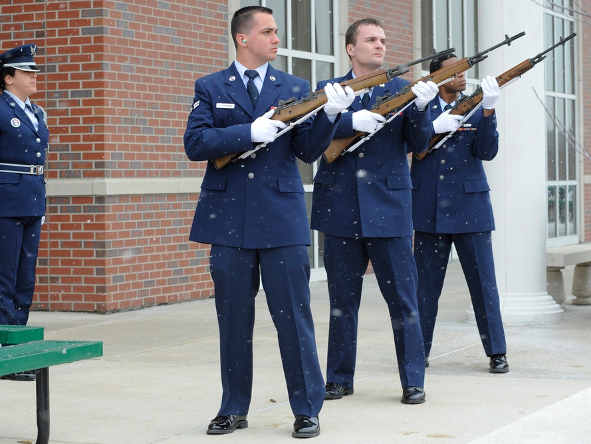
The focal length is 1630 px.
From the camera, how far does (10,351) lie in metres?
6.55

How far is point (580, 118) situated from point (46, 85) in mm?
17357

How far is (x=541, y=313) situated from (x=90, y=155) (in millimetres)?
4252

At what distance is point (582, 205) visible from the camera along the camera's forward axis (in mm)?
30666

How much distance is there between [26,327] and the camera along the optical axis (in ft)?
23.8

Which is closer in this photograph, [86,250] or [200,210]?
[200,210]

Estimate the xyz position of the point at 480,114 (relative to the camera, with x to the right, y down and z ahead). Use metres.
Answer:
(1.14, -0.67, 10.10)

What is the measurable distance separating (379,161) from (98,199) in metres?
6.28

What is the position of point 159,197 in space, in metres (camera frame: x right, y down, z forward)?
(-1.29, -0.23, 15.49)

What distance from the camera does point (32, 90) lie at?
1042 cm

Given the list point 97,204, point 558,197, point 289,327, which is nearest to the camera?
point 289,327

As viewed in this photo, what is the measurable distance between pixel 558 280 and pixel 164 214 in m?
3.80

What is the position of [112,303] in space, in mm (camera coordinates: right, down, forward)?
(-1638, 730, 14555)

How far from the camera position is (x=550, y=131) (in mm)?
29460

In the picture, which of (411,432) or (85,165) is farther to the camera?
(85,165)

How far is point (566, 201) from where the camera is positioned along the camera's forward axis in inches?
1181

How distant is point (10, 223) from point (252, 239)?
10.1ft

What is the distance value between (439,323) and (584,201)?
17716mm

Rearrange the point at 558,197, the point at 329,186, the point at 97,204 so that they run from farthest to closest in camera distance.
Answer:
the point at 558,197, the point at 97,204, the point at 329,186

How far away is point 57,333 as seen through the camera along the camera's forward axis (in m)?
12.6

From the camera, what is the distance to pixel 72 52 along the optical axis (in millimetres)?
14643

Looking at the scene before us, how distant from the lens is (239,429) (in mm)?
7632

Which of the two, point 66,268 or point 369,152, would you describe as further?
point 66,268
